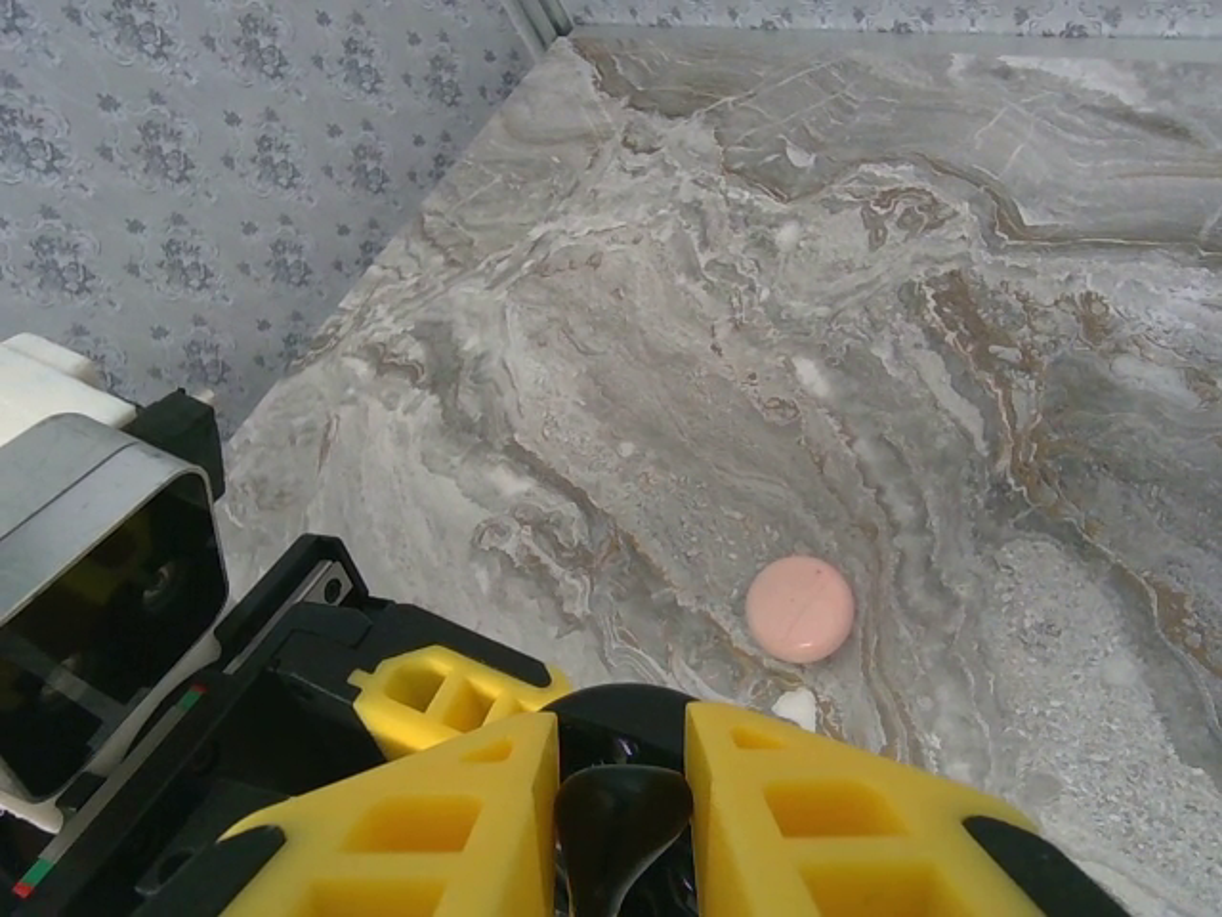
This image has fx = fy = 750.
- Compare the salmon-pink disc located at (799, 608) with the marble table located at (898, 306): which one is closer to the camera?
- The salmon-pink disc
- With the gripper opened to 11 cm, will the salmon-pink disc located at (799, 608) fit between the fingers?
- Yes
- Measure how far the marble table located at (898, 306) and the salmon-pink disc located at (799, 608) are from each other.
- 0.186 m
